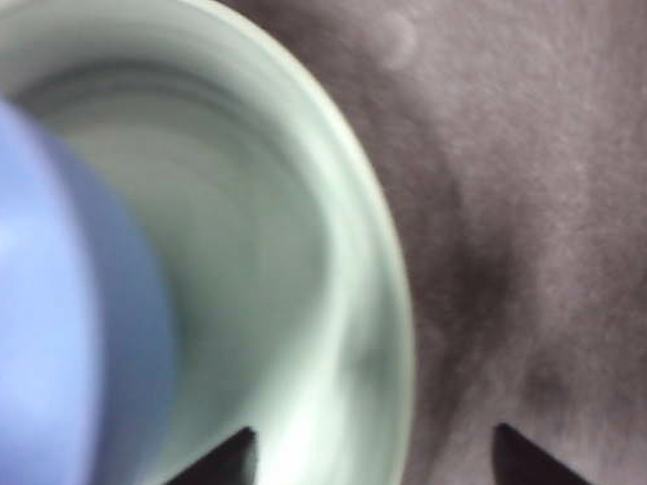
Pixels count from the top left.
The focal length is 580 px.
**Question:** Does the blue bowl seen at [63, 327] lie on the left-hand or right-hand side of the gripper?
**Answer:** Left, no doubt.

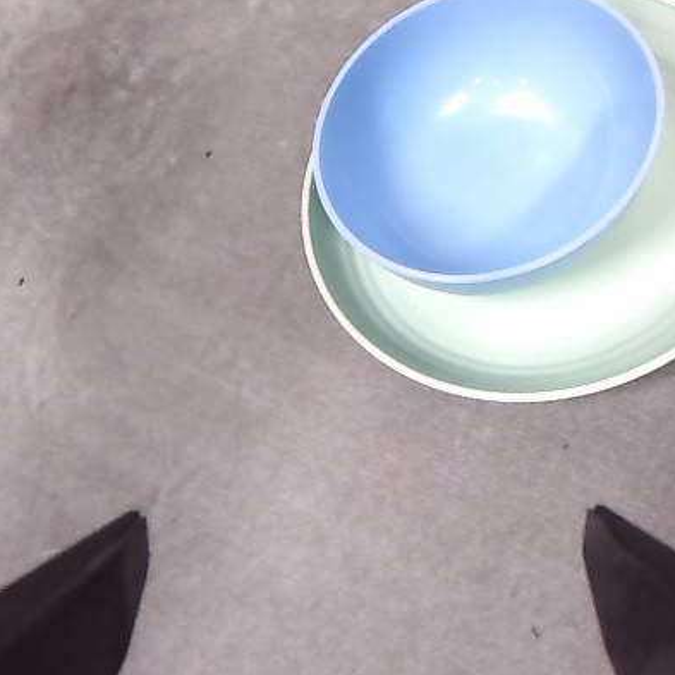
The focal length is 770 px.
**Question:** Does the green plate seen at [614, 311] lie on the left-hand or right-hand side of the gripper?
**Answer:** Right, no doubt.

